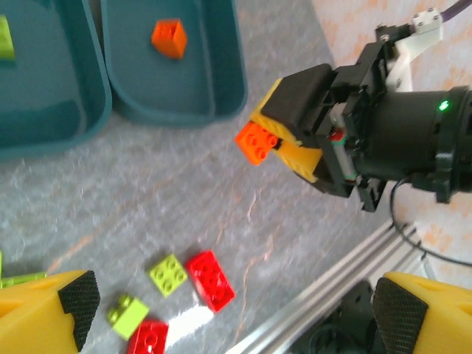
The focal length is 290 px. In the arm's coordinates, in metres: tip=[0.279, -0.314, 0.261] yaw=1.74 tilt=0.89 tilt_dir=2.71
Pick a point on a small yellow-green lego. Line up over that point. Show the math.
Small yellow-green lego: pixel (167, 274)
Where the gripper would land: (100, 262)
Offset right in the picture ~ 0.066 m
Offset up in the picture ~ -0.013 m
Picture right, in the arm's axes = (cos(yaw), sin(yaw)) = (cos(1.74), sin(1.74)) = (-0.168, 0.986)
Picture up, in the arm's axes = (-sin(yaw), cos(yaw)) = (-0.986, -0.168)
Move = offset right * picture right + offset up * picture up = 0.066 * (-0.168, 0.986) + (-0.013) * (-0.986, -0.168) = (0.002, 0.067) m
Target = tip + move = (0.279, -0.314) + (0.002, 0.067) = (0.281, -0.247) m
Distance to move = sqrt(0.002**2 + 0.067**2) = 0.067 m
Lined up before the move (within 0.02 m)? 0.067 >= 0.02, so no
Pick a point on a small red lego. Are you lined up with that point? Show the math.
Small red lego: pixel (212, 284)
Where the gripper would land: (100, 262)
Offset right in the picture ~ 0.119 m
Offset up in the picture ~ -0.026 m
Picture right, in the arm's axes = (cos(yaw), sin(yaw)) = (cos(1.74), sin(1.74)) = (-0.168, 0.986)
Picture up, in the arm's axes = (-sin(yaw), cos(yaw)) = (-0.986, -0.168)
Move = offset right * picture right + offset up * picture up = 0.119 * (-0.168, 0.986) + (-0.026) * (-0.986, -0.168) = (0.006, 0.122) m
Target = tip + move = (0.279, -0.314) + (0.006, 0.122) = (0.285, -0.192) m
Distance to move = sqrt(0.006**2 + 0.122**2) = 0.122 m
Lined up (within 0.02 m)? 0.122 >= 0.02, so no
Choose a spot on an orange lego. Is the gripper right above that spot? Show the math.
Orange lego: pixel (169, 37)
Where the gripper would land: (100, 262)
Offset right in the picture ~ 0.050 m
Offset up in the picture ~ 0.270 m
Picture right, in the arm's axes = (cos(yaw), sin(yaw)) = (cos(1.74), sin(1.74)) = (-0.168, 0.986)
Picture up, in the arm's axes = (-sin(yaw), cos(yaw)) = (-0.986, -0.168)
Move = offset right * picture right + offset up * picture up = 0.050 * (-0.168, 0.986) + 0.270 * (-0.986, -0.168) = (-0.275, 0.004) m
Target = tip + move = (0.279, -0.314) + (-0.275, 0.004) = (0.004, -0.310) m
Distance to move = sqrt((-0.275)**2 + 0.004**2) = 0.275 m
Lined up (within 0.02 m)? 0.275 >= 0.02, so no
